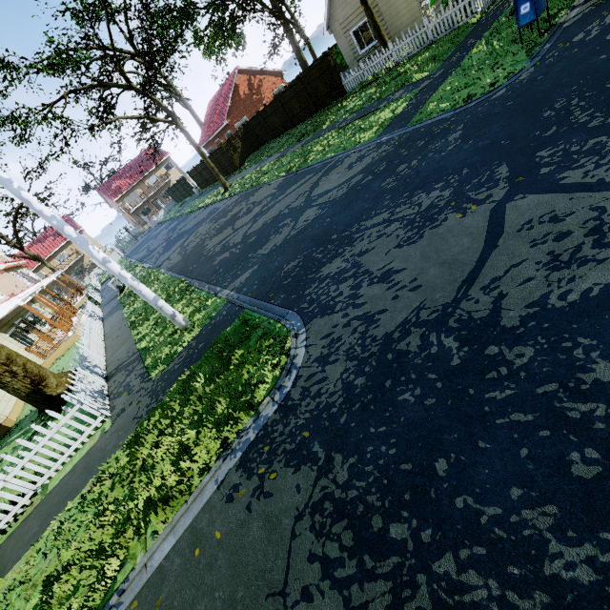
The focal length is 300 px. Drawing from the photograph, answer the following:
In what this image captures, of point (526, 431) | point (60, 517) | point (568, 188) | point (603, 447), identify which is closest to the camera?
point (603, 447)

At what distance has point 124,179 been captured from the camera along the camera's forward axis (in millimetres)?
54906

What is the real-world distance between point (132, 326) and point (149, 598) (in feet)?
34.0

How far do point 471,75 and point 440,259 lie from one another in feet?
25.6

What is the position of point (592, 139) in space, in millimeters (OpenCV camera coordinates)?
(3953, -2275, 4195)

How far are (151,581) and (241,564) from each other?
4.71ft

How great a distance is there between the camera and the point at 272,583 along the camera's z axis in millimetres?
2797

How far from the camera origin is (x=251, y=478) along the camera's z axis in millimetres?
3740

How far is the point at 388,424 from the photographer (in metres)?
3.16

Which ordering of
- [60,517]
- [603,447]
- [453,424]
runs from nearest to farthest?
[603,447]
[453,424]
[60,517]

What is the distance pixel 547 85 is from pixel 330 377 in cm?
702

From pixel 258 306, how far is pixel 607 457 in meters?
5.78

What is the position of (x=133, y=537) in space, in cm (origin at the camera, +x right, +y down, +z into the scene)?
(-239, 324, 426)

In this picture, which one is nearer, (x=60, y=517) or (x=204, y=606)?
(x=204, y=606)

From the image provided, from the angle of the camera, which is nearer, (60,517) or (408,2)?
(60,517)

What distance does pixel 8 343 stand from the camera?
15.5m

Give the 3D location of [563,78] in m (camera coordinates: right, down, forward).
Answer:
(4.84, -4.23, 5.70)

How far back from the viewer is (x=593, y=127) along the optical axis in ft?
14.3

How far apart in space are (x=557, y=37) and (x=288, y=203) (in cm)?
804

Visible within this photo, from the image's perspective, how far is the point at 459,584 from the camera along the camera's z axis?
2086 mm

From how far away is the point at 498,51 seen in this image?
27.6 ft

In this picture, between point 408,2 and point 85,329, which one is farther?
point 408,2

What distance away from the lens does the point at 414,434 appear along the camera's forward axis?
2.95 metres
